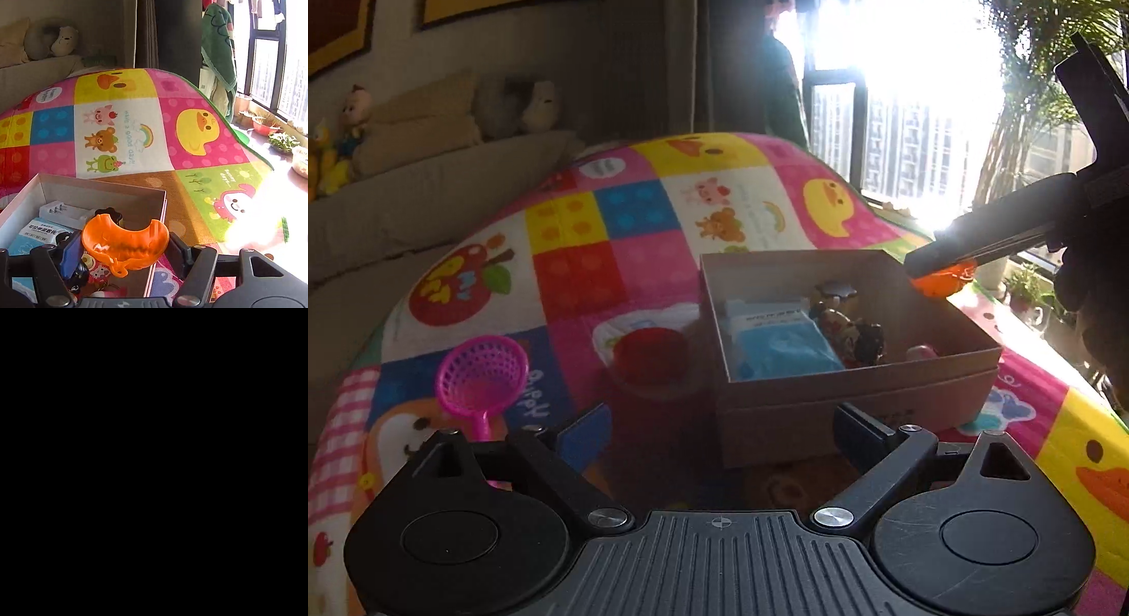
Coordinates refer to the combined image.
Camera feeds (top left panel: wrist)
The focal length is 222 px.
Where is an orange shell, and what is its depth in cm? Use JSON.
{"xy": [125, 242], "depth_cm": 12.4}
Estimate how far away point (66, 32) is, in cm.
100.6
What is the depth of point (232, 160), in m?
0.479
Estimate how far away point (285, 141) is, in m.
1.640
